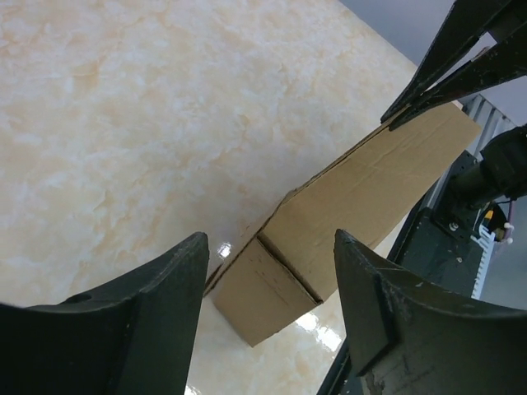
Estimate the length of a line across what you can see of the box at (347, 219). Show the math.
True size ≈ 5.9 cm
Edge pixels: (308, 183), (375, 246)
Size in the image = √((375 − 308)² + (246 − 183)²) = 92 px
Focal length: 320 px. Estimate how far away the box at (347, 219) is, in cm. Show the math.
Distance = focal length × true size / size in the image = 320 × 5.9 / 92 = 20.5 cm
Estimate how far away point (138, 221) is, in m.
0.348
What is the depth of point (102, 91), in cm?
40.0
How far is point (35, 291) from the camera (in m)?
0.290
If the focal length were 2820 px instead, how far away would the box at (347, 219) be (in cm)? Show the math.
Distance = focal length × true size / size in the image = 2820 × 5.9 / 92 = 180.8 cm
